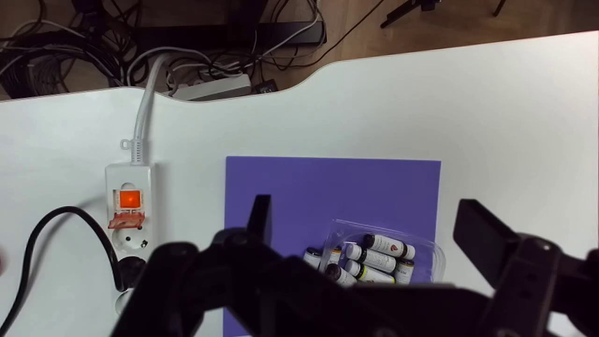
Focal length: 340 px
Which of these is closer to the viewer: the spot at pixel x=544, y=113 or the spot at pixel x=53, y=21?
The spot at pixel x=544, y=113.
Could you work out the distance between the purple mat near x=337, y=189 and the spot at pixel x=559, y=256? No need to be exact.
It comes to 0.39 meters.
